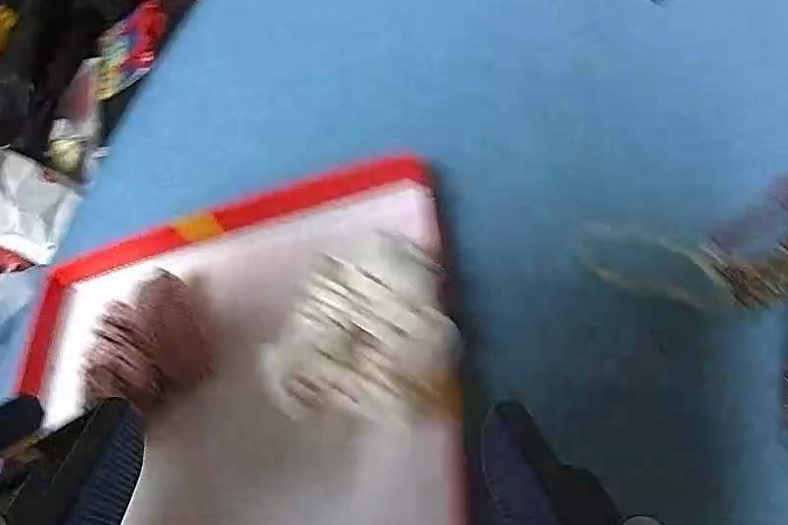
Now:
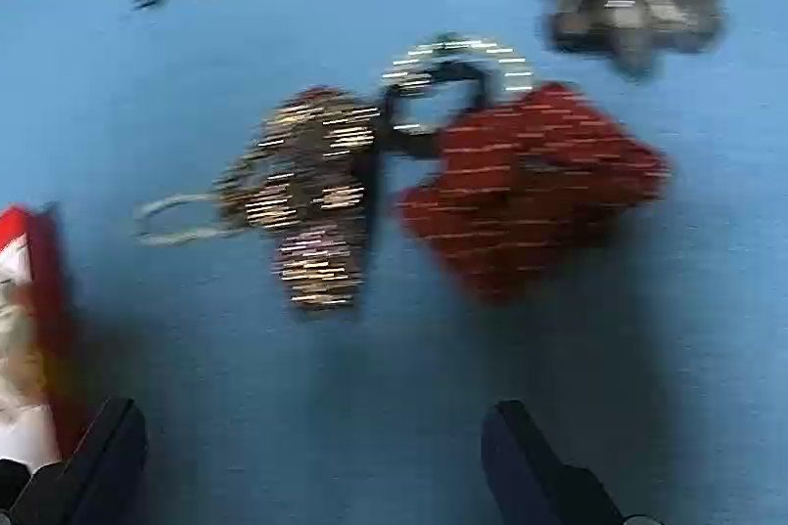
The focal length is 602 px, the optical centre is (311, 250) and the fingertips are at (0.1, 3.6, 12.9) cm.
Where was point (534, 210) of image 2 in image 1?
out of view
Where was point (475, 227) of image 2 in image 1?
out of view
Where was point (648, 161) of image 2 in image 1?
out of view
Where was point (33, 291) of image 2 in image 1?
[443, 286]
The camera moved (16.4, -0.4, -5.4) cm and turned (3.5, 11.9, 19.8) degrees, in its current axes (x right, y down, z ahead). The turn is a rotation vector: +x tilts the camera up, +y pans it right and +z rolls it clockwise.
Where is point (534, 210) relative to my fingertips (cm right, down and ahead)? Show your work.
Same point in image 1: out of view, so can't triangulate
Depth by eye ≈ 19.9 cm
Right of the camera ≈ 7.7 cm
Down from the camera ≈ -1.4 cm
Offset = (right, down, depth) − fingertips = (7.7, -1.4, 19.9) − (0.1, 3.6, 12.9) = (7.6, -5.0, 7.0) cm
Would the fingertips close on that exact spot? no
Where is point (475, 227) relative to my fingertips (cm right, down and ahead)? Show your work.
Same point in image 1: out of view, so can't triangulate
Depth by eye ≈ 21.0 cm
Right of the camera ≈ 5.9 cm
Down from the camera ≈ -0.8 cm
Offset = (right, down, depth) − fingertips = (5.9, -0.8, 21.0) − (0.1, 3.6, 12.9) = (5.8, -4.4, 8.1) cm
Would the fingertips close on that exact spot? no
